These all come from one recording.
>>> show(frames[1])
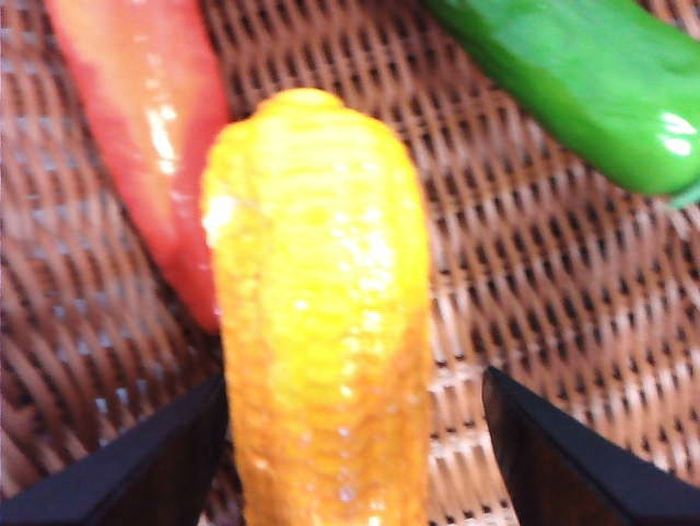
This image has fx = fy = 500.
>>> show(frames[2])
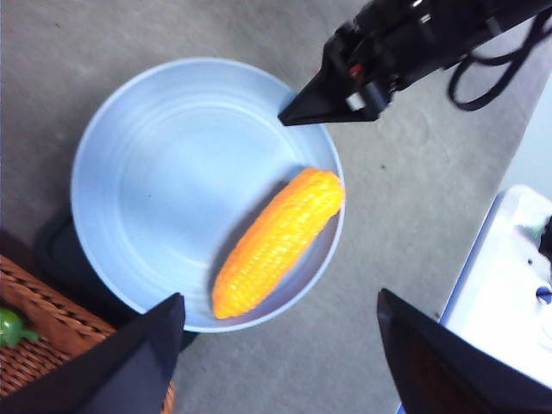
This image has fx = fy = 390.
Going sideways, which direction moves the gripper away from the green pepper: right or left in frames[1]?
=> Left
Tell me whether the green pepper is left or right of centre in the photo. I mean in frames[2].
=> Left
